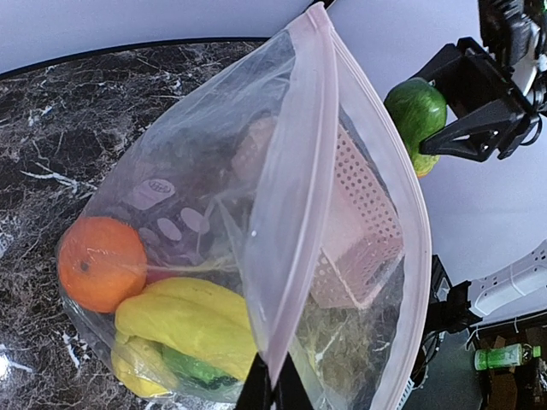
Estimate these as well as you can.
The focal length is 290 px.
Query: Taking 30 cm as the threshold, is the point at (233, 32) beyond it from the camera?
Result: Yes.
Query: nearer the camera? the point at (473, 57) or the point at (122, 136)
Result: Closer: the point at (473, 57)
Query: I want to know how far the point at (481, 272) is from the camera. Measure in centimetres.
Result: Roughly 62.4 cm.
